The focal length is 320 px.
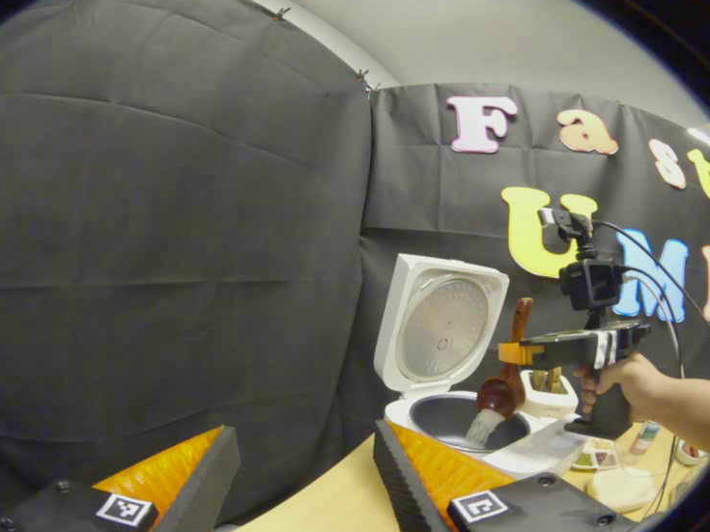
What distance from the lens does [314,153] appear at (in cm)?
98.5

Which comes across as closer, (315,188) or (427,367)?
(427,367)

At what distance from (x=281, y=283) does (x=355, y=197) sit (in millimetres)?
509

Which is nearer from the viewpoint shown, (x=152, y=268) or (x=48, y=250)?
(x=48, y=250)

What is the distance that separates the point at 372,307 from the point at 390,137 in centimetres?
84.4

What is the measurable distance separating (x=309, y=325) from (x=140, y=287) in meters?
0.567

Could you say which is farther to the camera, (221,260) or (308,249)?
(308,249)

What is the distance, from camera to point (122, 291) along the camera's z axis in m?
0.490

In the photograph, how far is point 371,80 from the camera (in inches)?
56.14

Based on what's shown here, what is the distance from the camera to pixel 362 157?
122.5 cm

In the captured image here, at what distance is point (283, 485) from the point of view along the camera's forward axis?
0.859 m

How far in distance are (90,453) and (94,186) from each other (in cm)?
67.0

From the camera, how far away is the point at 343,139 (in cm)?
111.9

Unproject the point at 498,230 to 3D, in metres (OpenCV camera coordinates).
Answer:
(0.504, -0.149, 0.988)

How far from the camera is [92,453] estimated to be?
368 millimetres

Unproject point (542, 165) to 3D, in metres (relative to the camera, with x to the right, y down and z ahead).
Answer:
(0.717, -0.438, 0.947)

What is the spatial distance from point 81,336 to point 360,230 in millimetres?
1034

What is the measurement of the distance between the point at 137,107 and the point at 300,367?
96.2 cm

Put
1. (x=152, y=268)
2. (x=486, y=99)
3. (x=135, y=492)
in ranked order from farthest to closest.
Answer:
(x=486, y=99), (x=152, y=268), (x=135, y=492)

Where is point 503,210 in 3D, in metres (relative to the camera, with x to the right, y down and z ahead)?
(0.534, -0.233, 0.994)

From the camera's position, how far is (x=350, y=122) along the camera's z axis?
1162 mm

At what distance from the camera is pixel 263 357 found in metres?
0.826

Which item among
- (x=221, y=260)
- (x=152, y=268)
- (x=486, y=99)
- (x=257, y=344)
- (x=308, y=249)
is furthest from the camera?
(x=486, y=99)
